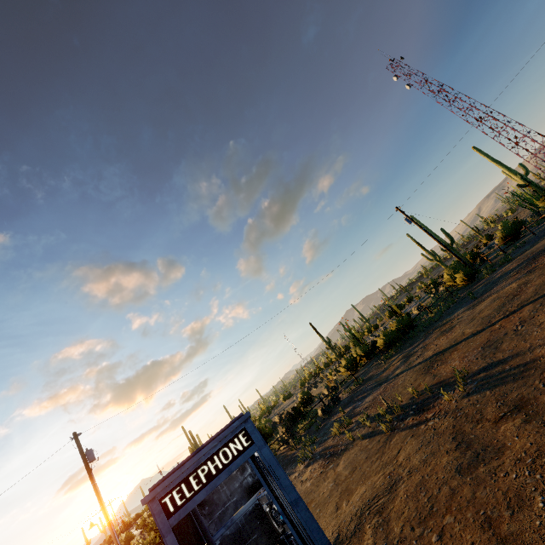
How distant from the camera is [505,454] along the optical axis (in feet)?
13.3

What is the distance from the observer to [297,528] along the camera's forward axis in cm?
240

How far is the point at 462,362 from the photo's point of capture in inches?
326

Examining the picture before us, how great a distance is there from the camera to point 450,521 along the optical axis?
3.70 metres

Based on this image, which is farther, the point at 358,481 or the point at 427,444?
the point at 358,481

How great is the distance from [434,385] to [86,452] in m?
19.5

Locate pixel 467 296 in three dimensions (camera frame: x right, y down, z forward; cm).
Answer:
(1256, 156, 1752)

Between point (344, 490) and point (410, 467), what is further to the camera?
point (344, 490)

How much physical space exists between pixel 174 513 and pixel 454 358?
10.00 meters

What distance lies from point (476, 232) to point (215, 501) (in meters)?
98.5

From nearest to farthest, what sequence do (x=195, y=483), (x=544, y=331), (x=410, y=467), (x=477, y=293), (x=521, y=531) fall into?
(x=195, y=483) < (x=521, y=531) < (x=410, y=467) < (x=544, y=331) < (x=477, y=293)

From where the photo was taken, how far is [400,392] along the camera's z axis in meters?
10.3

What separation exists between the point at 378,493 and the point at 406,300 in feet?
233

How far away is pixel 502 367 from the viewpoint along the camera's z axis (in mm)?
6328

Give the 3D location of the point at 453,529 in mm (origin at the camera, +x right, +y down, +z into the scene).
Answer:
(2375, 3369, 3576)

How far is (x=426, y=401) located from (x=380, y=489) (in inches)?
125

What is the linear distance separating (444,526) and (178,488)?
3846 millimetres

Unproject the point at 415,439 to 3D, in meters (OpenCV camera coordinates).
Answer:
(3.34, 3.89, 6.34)

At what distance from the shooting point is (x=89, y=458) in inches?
640

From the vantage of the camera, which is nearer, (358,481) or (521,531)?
(521,531)

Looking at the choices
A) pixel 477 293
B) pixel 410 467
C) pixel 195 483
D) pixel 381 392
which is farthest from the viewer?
pixel 477 293

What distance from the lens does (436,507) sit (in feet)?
13.4

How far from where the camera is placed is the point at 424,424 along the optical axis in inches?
263
